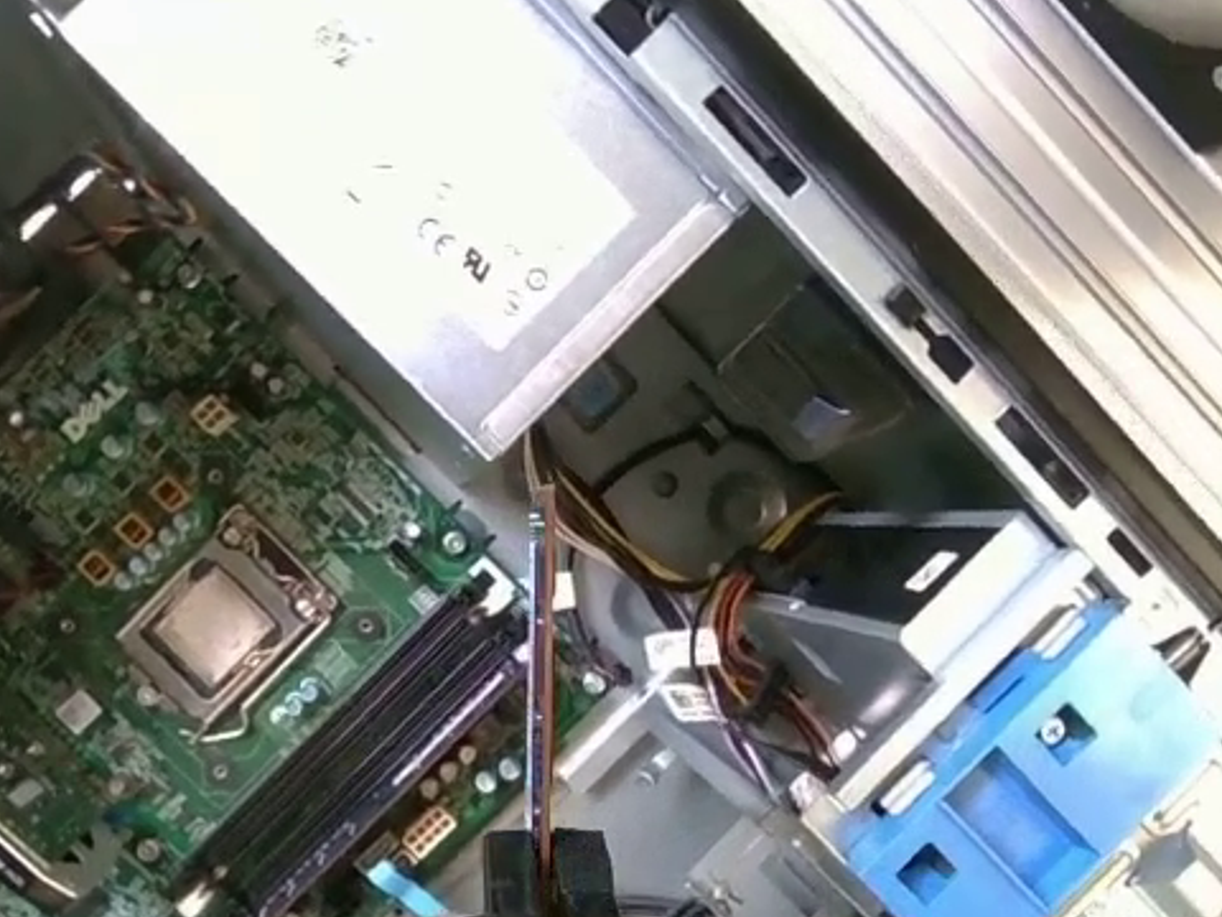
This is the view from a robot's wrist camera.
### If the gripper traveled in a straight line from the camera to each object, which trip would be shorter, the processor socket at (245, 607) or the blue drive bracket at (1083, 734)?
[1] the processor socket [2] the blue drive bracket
[2]

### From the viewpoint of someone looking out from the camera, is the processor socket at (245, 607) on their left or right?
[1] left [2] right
[1]

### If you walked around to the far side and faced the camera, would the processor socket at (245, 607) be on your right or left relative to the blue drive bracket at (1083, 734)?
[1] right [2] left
[1]

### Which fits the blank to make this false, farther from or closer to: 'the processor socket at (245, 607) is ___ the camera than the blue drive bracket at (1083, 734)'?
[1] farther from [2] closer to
[2]

